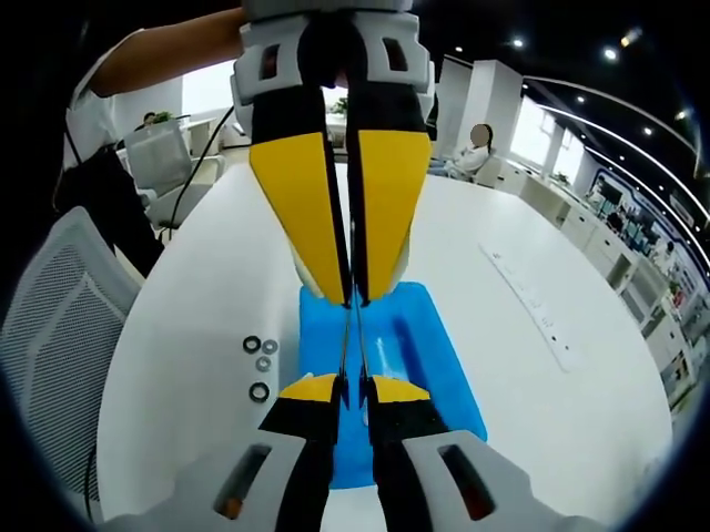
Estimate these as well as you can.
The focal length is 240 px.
Operator: How much is the distance from the surface at (x=180, y=412) to the surface at (x=492, y=211)? [centimeters] Round it. Return JSON.
Robot: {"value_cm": 80}
Operator: Along the viewing direction, how far away is the surface at (x=492, y=211)? [centimeters] Round it. Return JSON.
Robot: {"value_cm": 61}
Operator: Looking at this photo, would you say the surface at (x=492, y=123) is nearer to the camera than the surface at (x=393, y=370)? Return JSON.
Robot: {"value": false}
Operator: distance camera the surface at (x=490, y=101)
[centimeters] Round it. Return JSON.
Robot: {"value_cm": 275}
Operator: how far away is the surface at (x=548, y=310) from the camera in this shot
[centimeters] Round it. Return JSON.
Robot: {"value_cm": 30}
Operator: Give an estimate of the distance between the surface at (x=490, y=101) and the surface at (x=393, y=370). [centimeters] Round it. Return JSON.
Robot: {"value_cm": 452}
Operator: How far is the surface at (x=492, y=123) to the surface at (x=548, y=310)? [centimeters] Round it. Return JSON.
Robot: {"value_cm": 431}
